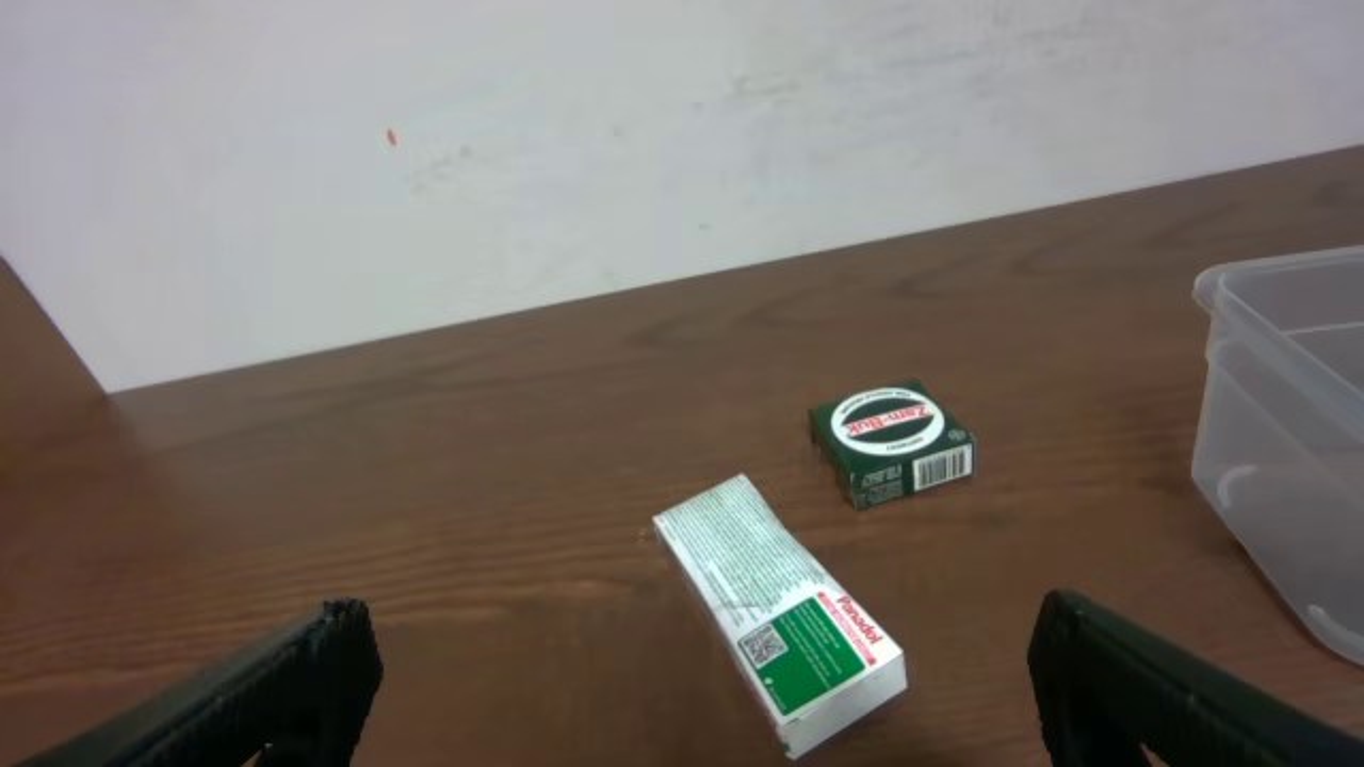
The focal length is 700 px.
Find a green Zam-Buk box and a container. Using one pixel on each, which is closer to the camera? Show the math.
Green Zam-Buk box: pixel (898, 446), depth ≈ 33.5 cm
Container: pixel (1281, 425), depth ≈ 24.0 cm
Comparison: 24.0 < 33.5
Closer: container
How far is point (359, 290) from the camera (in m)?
0.61
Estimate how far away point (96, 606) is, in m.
0.39
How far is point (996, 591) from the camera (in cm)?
28.5
